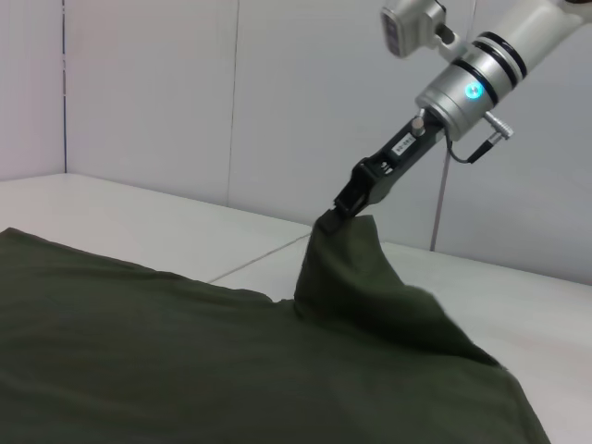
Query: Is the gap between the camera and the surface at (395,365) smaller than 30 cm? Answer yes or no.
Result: no
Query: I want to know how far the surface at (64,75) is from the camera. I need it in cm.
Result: Around 108 cm.
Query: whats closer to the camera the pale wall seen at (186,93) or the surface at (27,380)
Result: I'd say the surface at (27,380).
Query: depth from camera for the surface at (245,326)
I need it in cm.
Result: Estimated at 54 cm.
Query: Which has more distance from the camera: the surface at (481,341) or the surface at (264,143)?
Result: the surface at (264,143)
